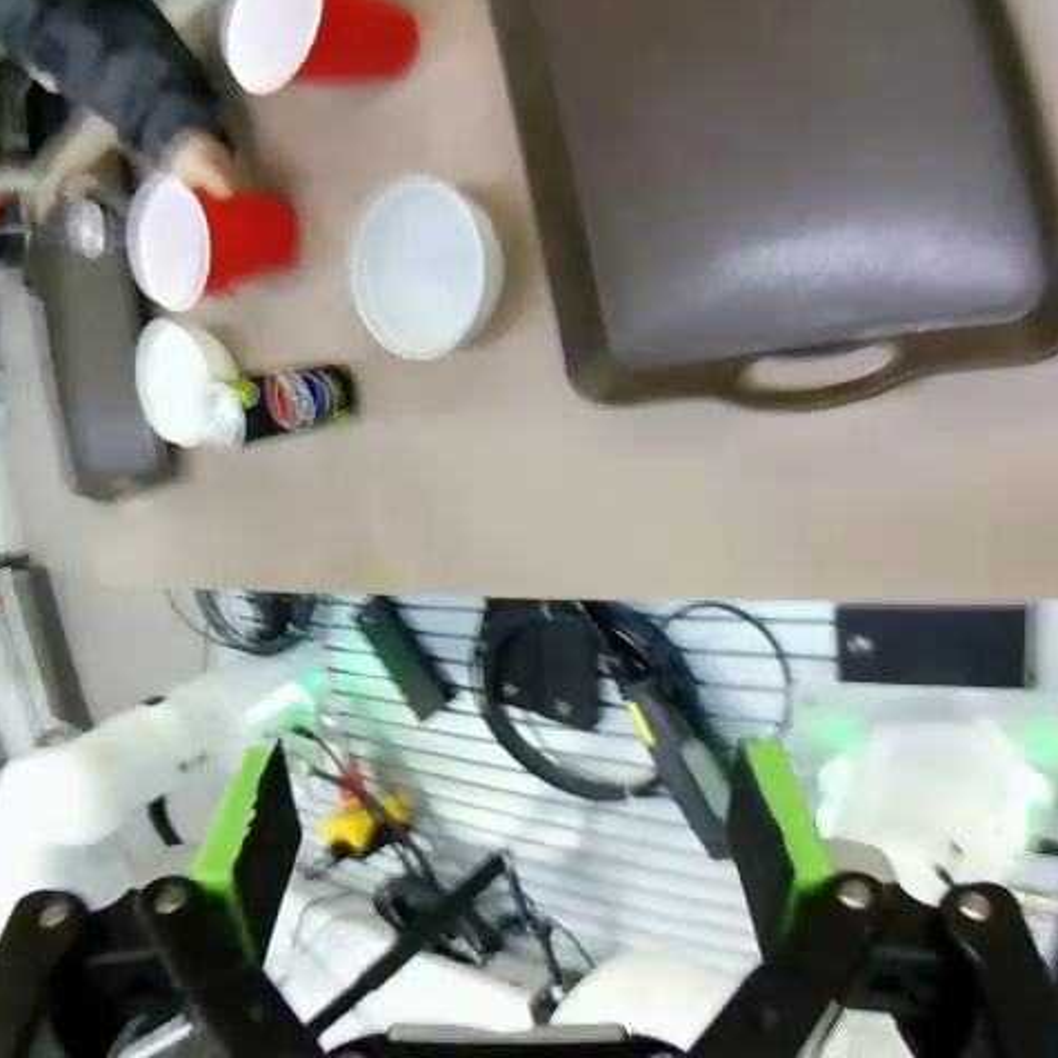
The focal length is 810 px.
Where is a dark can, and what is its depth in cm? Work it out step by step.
Pixel: (256, 407)
Opposite edges: (274, 374), (287, 435)
Span in the image = √((287 − 274)² + (435 − 374)²) = 62 px
True span ≈ 4.5 cm
Distance from the camera = focal length × true span ÷ span in the image = 810 × 4.5 ÷ 62 = 58.8 cm
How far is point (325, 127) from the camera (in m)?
0.56
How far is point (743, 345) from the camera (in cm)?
41.2
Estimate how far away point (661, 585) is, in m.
0.49
